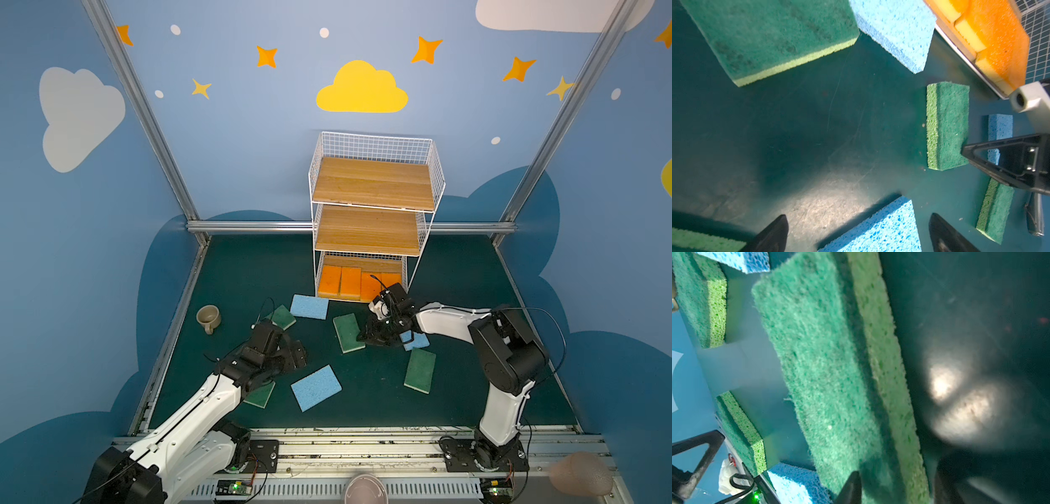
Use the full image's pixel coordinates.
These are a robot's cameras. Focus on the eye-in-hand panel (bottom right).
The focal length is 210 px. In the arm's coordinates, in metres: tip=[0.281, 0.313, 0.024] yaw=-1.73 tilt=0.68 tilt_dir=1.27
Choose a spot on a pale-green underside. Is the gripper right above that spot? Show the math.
Pale-green underside: pixel (832, 357)
Going straight down, the gripper lands at: (893, 485)
Error right in the image: about -0.021 m
Error up in the image: about 0.055 m
Image right, in the arm's axes = (cos(yaw), sin(yaw)) = (cos(-1.73), sin(-1.73)) = (-0.159, -0.987)
Image up, in the arm's axes = (-sin(yaw), cos(yaw)) = (0.987, -0.159)
Move = error right * image right + error up * image up = -0.021 * (-0.159, -0.987) + 0.055 * (0.987, -0.159) = (0.058, 0.012) m
Target = tip + move = (0.281, 0.313) + (0.058, 0.012) = (0.339, 0.325) m
Distance to move = sqrt(0.058^2 + 0.012^2) = 0.059 m
Lined up (within 0.02 m)? 0.059 >= 0.02, so no
